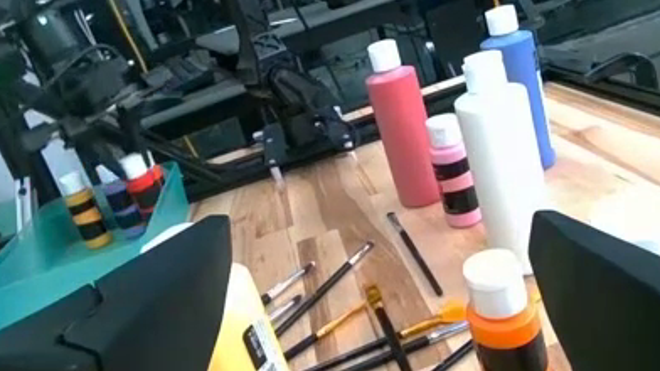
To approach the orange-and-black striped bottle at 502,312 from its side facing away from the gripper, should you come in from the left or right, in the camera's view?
right
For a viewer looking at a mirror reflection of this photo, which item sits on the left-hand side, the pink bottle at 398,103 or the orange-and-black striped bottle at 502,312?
the orange-and-black striped bottle
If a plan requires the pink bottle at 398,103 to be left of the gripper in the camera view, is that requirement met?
no
